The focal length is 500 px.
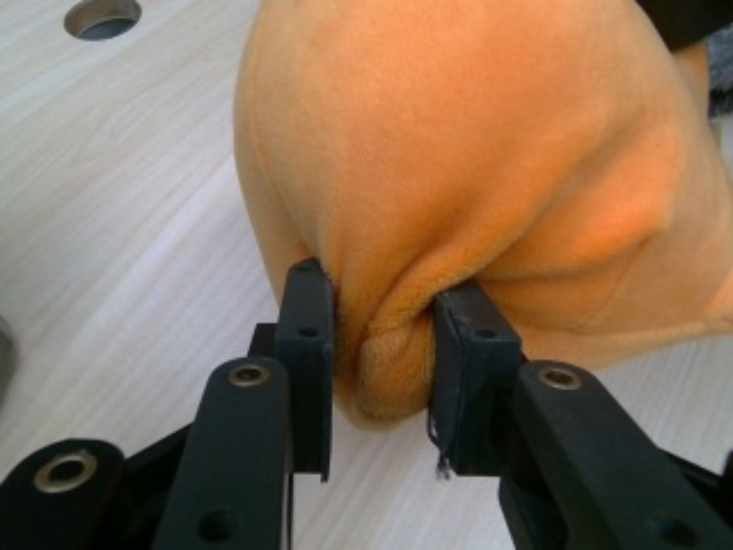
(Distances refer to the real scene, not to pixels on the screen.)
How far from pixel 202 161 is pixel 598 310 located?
21.1 cm

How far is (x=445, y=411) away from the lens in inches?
3.34

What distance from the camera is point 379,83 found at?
3.11 inches

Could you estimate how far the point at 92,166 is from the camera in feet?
0.815

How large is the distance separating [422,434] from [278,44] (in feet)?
0.501

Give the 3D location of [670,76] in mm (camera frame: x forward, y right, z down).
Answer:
(90, 53, -35)

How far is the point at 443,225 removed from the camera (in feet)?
0.286

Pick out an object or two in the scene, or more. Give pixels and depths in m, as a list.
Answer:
- orange plush [489, 173]: 0.083 m

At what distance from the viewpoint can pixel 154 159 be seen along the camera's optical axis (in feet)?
0.830

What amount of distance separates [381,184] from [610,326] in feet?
0.176

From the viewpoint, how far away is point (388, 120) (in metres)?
0.080

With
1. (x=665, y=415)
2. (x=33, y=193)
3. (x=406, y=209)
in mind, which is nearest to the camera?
(x=406, y=209)

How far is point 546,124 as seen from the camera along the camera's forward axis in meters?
0.092

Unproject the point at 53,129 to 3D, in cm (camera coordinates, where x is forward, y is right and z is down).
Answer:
(26.0, -17.1, -8.0)

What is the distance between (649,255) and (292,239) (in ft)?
0.224

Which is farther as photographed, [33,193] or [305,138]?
[33,193]

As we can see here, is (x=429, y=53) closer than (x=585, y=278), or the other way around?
(x=429, y=53)

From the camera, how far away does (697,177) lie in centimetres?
8.9
